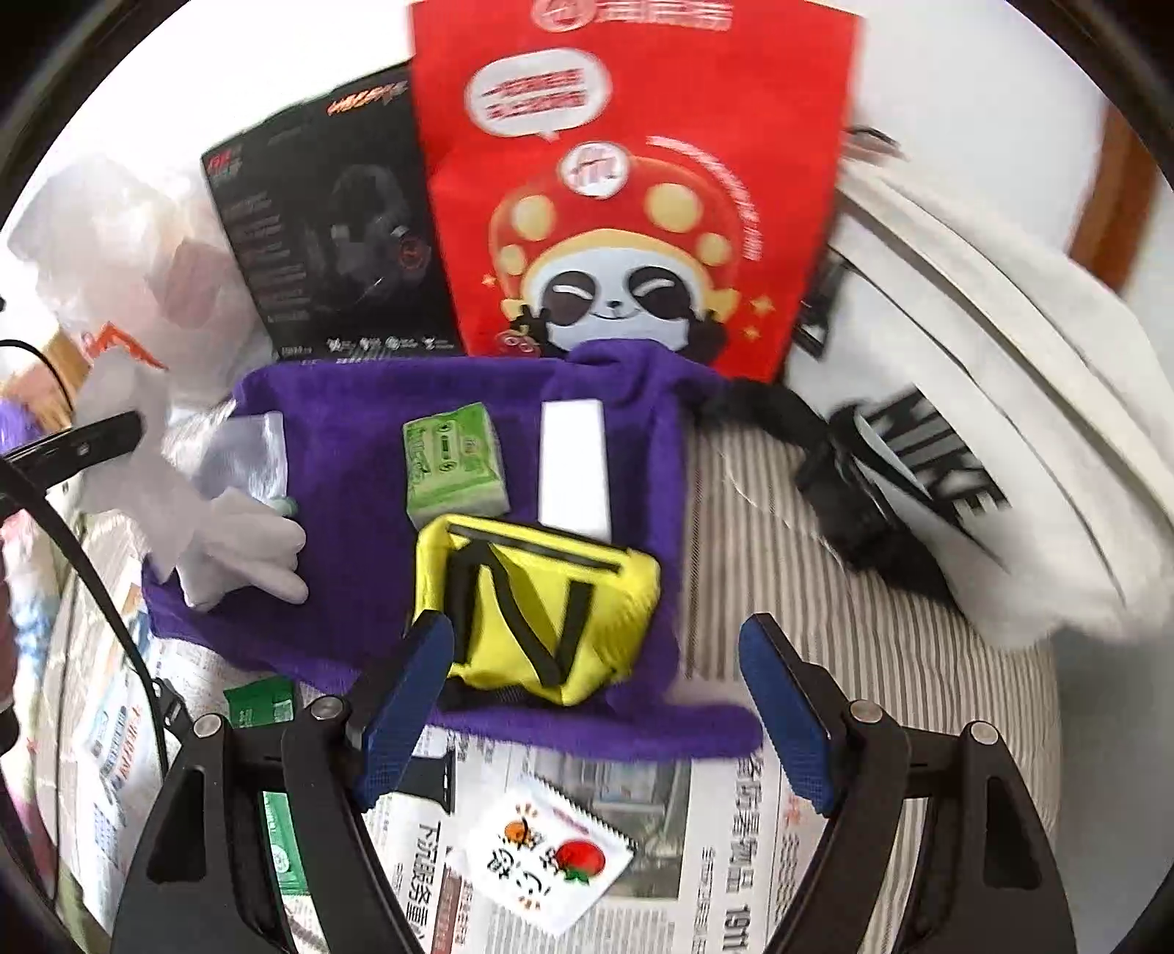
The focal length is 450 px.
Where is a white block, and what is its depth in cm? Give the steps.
Position in the image: (572, 468)
Endpoints: (540, 470), (607, 470)
Apparent span = 607 - 540 = 67 px
Physical span ≈ 3.1 cm
Distance = focal length · physical span / apparent span = 450 · 3.1 / 67 = 20.8 cm
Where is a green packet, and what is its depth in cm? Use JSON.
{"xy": [454, 455], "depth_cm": 24.4}
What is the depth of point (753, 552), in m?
0.248
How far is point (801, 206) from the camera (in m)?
0.186
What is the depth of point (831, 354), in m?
0.236
